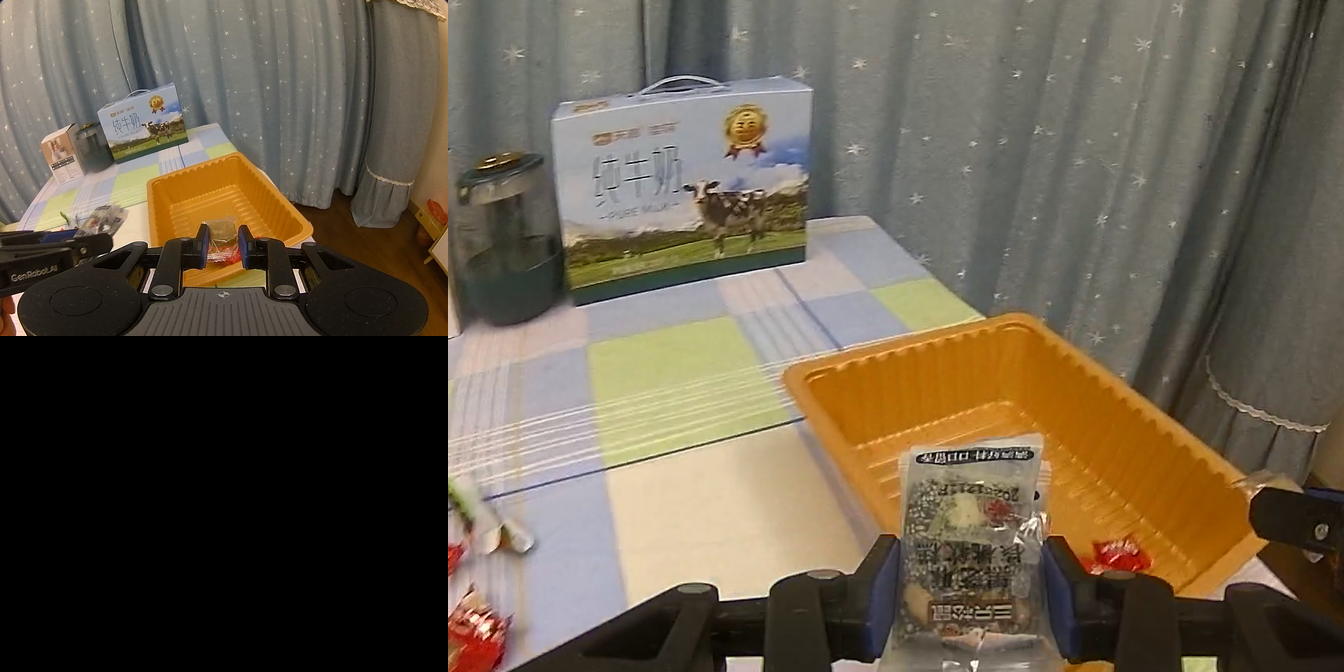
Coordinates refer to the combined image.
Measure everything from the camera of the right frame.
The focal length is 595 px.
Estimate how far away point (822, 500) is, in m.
0.383
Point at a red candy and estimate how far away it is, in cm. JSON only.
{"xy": [1119, 554], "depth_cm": 35.4}
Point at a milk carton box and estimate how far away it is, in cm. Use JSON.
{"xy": [684, 186], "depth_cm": 52.8}
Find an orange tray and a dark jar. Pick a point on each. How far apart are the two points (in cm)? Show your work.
Orange tray: at (1155, 450), depth ≈ 39.6 cm
Dark jar: at (502, 242), depth ≈ 43.7 cm
Difference across the image ≈ 62.6 cm
Depth difference = 43.7 − 39.6 = 4.1 cm
Distance = √(difference across the image² + depth difference²) = √(62.6² + 4.1²) = 62.7 cm
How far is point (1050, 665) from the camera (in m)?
0.131
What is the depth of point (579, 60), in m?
0.484
